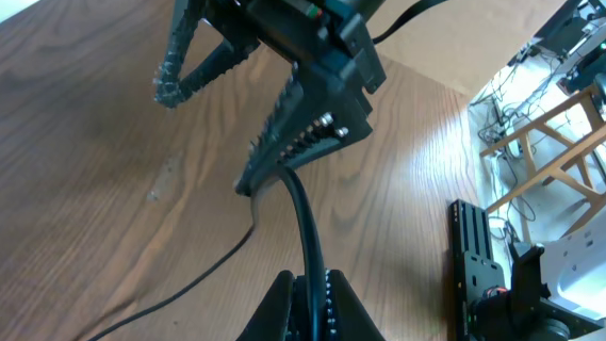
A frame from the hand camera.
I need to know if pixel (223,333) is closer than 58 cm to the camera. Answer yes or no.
yes
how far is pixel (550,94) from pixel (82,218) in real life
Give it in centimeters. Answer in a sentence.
The Euclidean distance from pixel (82,218) to pixel (550,94) measures 323.2 cm.
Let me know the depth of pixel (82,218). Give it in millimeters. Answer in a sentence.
Relative to the camera, pixel (82,218) sits at a depth of 384 mm.
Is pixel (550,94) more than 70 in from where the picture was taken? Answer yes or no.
yes
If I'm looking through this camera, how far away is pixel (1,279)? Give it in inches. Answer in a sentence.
The camera sees pixel (1,279) at a depth of 13.0 in.
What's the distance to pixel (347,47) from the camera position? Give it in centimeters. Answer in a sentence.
Pixel (347,47) sits 15.4 cm from the camera.
